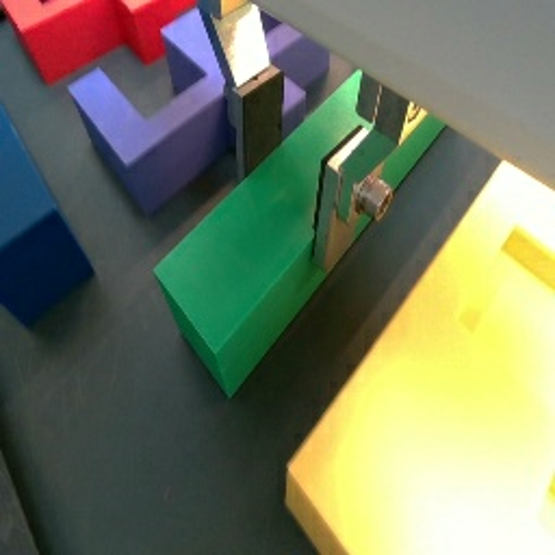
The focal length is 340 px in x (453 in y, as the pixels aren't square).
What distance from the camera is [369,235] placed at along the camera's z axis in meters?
0.183

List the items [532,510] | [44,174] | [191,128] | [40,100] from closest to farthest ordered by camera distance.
1. [532,510]
2. [191,128]
3. [44,174]
4. [40,100]

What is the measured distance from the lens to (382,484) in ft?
0.272

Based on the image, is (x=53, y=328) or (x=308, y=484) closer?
(x=308, y=484)

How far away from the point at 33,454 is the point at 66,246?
68 millimetres

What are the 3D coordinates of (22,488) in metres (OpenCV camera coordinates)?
(-0.099, 0.062, 0.134)

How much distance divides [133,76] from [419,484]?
260 mm

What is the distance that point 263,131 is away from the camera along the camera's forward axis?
0.143 metres

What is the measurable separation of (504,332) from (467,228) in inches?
1.11

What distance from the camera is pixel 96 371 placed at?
6.03 inches

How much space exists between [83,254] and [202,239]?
0.250ft

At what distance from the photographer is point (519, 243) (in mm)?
117

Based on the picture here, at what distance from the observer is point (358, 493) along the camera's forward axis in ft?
0.270

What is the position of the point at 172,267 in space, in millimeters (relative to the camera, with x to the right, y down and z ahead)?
(-37, -3, 127)

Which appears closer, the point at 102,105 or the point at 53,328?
the point at 53,328

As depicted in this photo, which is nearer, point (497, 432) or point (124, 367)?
point (497, 432)

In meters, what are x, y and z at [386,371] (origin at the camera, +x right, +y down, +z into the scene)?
(0.033, 0.019, 0.095)

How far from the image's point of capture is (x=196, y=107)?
0.183 m

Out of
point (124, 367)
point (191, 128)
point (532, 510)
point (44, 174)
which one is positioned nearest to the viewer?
point (532, 510)

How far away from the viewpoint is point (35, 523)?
0.129m

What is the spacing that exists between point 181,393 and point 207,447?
0.071ft

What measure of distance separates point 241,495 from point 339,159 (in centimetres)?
10.0

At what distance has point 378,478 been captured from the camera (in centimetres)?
8.4
